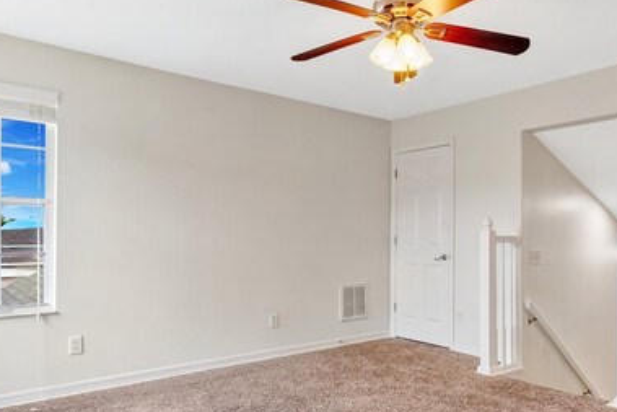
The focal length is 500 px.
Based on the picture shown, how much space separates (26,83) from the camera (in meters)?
3.58

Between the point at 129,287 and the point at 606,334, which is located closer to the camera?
the point at 129,287

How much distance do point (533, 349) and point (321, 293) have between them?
199cm

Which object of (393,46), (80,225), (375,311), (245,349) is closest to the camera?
(393,46)

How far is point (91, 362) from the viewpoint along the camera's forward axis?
368 cm

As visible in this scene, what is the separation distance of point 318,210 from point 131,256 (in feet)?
5.70

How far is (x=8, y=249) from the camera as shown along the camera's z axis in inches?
140

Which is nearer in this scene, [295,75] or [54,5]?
[54,5]

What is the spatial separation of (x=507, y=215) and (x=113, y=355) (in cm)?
333

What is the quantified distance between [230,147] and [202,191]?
0.46 meters

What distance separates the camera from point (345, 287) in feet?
16.3

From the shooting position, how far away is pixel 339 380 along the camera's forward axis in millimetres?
3682

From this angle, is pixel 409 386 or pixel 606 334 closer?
pixel 409 386

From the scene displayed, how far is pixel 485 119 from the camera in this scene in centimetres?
447

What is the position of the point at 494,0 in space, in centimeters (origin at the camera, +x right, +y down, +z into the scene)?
(101, -110, 267)

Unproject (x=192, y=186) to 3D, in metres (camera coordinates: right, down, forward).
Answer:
(-0.90, -0.15, 4.17)

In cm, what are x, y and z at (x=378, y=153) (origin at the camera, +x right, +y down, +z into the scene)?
(76, -55, 532)

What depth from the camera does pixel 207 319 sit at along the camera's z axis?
417 centimetres

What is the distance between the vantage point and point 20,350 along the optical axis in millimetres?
3467

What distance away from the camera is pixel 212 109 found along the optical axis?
14.2 ft

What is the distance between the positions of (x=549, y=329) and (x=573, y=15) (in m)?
2.71

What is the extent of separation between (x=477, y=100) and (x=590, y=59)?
1.18 meters

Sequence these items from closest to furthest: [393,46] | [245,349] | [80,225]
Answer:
[393,46] → [80,225] → [245,349]
